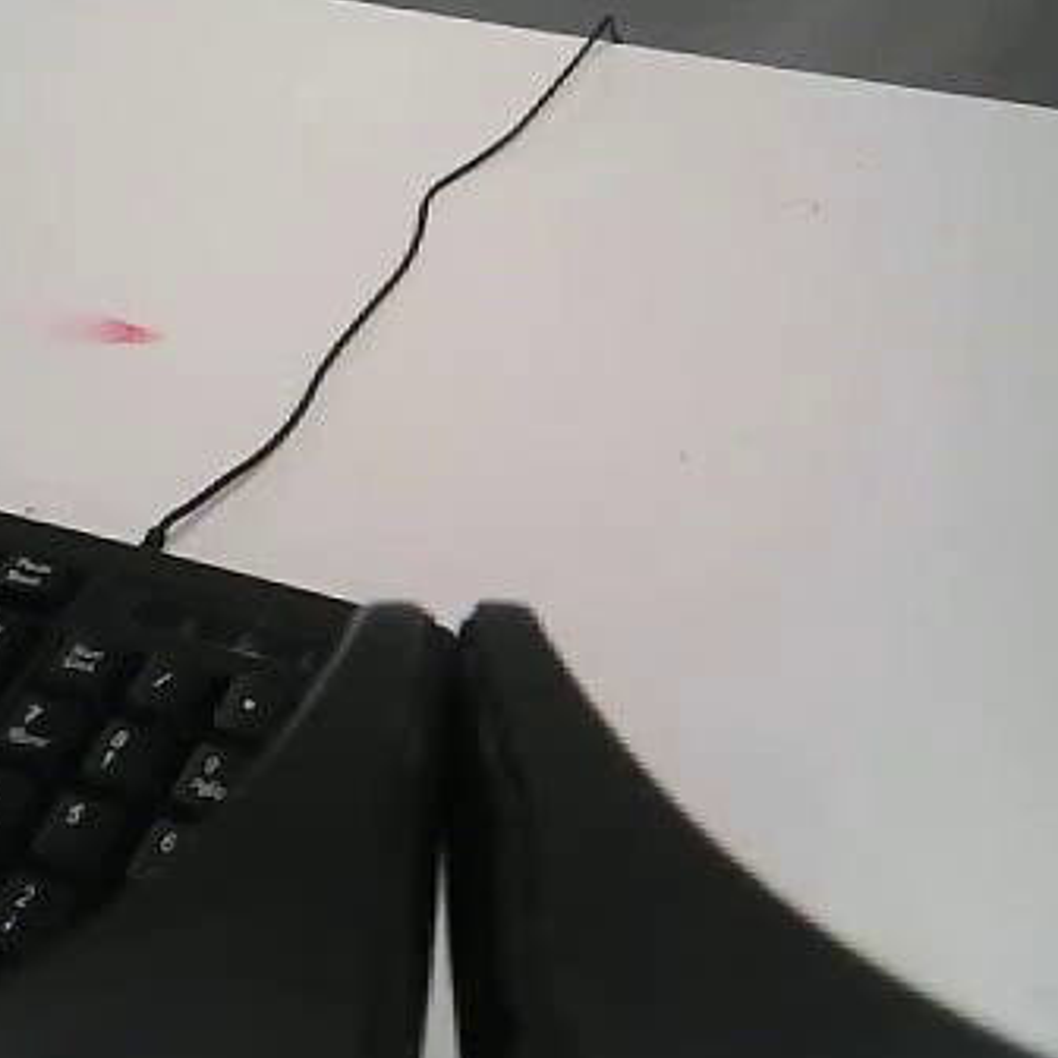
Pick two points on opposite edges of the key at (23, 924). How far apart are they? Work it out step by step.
Physical size ≈ 1.3 cm
Opposite edges: (8, 955), (44, 882)
Apparent size = √((44 - 8)² + (955 - 882)²) = 81 px
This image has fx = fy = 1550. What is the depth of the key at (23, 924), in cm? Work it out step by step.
Depth = focal length × physical size / apparent size = 1550 × 1.3 / 81 = 24.9 cm
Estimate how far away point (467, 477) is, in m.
0.410
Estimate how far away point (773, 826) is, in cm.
32.0
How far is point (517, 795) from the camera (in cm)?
8.6
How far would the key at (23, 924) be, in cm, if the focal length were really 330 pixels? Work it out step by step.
Depth = focal length × physical size / apparent size = 330 × 1.3 / 81 = 5.3 cm
